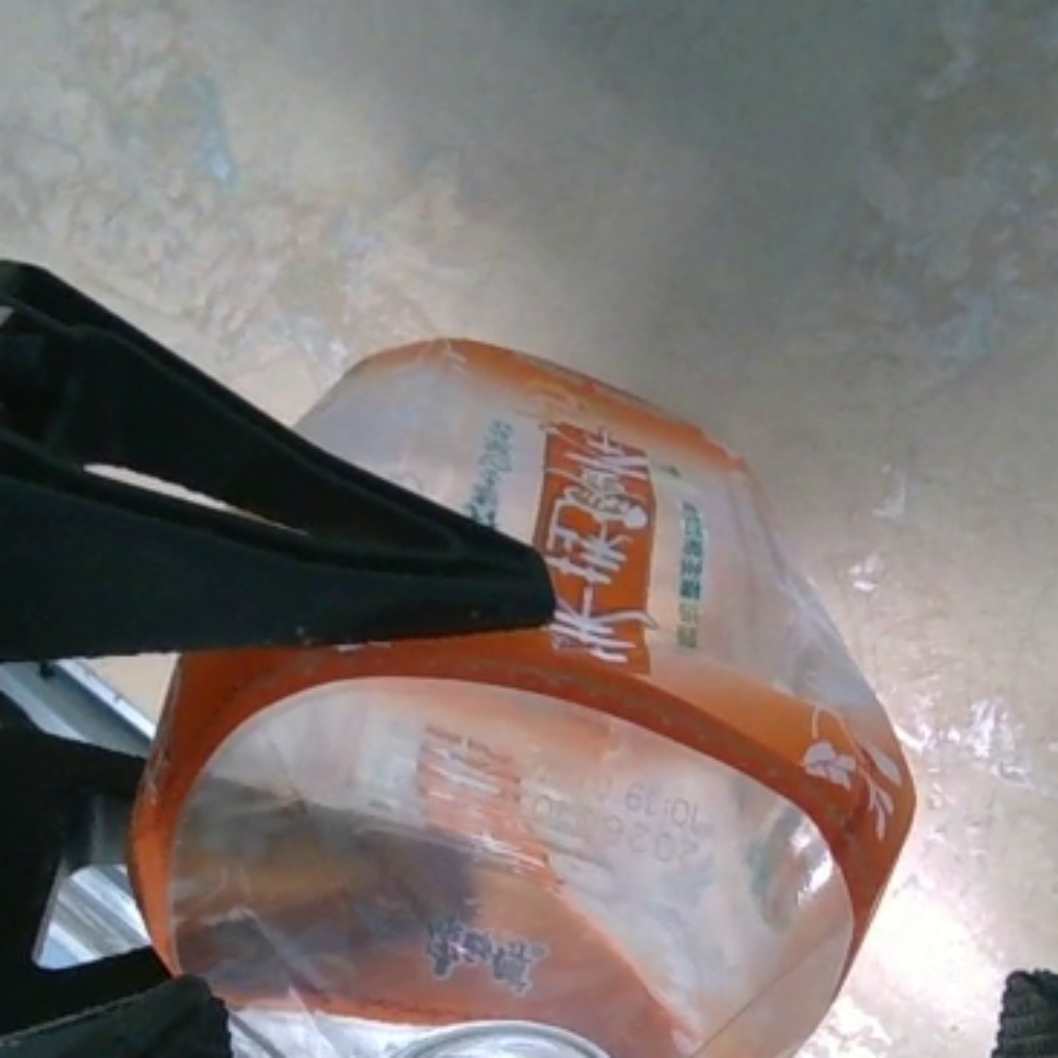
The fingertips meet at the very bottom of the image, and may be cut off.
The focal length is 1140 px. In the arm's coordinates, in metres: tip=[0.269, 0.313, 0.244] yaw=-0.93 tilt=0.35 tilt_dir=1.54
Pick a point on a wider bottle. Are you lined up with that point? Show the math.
Wider bottle: at (542, 744)
Spot straight below the gripper: (720, 821)
Gap right in the picture ≈ -0.021 m
Gap up in the picture ≈ 0.011 m
Picture right, in the arm's axes = (cos(yaw), sin(yaw)) = (cos(-0.93), sin(-0.93)) = (0.598, -0.802)
Picture up, in the arm's axes = (-sin(yaw), cos(yaw)) = (0.802, 0.598)
Move = gap right · picture right + gap up · picture up = -0.021 · (0.598, -0.802) + 0.011 · (0.802, 0.598) = (-0.004, 0.023) m
New position = tip + move = (0.269, 0.313) + (-0.004, 0.023) = (0.265, 0.336) m
Length of the move = √((-0.004)² + 0.023²) = 0.023 m
Lined up (within 0.02 m)? 0.023 ≥ 0.02, so no
